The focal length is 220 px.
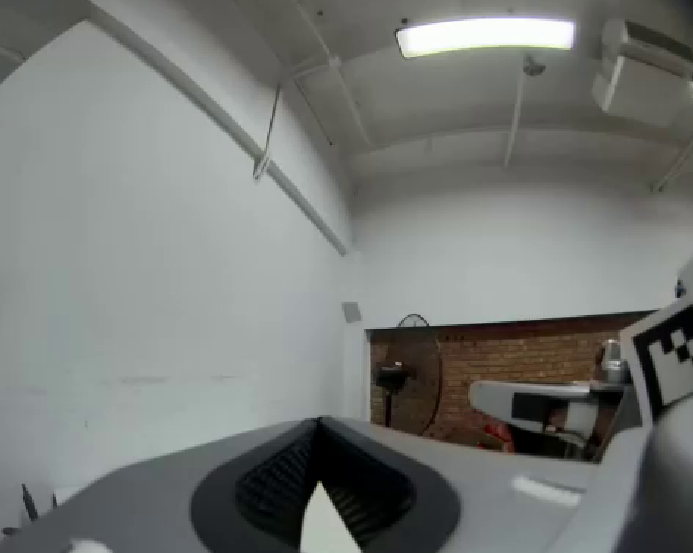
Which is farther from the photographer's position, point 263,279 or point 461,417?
point 461,417

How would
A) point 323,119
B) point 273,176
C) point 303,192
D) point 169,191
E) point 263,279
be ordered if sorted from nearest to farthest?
point 169,191
point 263,279
point 273,176
point 303,192
point 323,119

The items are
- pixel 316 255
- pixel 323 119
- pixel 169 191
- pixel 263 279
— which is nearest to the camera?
pixel 169 191

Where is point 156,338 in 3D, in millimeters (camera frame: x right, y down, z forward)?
(-546, 163, 478)

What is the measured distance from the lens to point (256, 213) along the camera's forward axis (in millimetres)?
1033

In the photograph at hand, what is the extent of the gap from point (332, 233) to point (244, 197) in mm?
969

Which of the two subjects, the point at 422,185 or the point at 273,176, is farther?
the point at 422,185

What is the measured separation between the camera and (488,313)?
175.6cm

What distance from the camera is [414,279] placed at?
204.1 cm

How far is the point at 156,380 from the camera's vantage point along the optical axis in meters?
0.443

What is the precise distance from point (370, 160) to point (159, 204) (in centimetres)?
224.3

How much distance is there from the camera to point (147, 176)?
0.518 meters

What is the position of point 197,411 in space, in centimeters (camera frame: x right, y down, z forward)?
(-48.8, 44.2, 54.0)

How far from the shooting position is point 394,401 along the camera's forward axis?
125.9 centimetres

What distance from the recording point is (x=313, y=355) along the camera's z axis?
1.373 m

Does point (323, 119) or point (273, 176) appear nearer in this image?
point (273, 176)

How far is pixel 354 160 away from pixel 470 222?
1337 mm

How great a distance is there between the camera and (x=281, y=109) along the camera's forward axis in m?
1.309

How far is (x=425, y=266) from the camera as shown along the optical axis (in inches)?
80.87

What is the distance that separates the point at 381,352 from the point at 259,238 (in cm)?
160.4

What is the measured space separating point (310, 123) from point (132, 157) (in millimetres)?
1598

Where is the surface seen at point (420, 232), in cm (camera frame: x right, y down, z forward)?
(72.7, -43.9, 218.8)

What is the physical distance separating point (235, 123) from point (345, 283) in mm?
1546
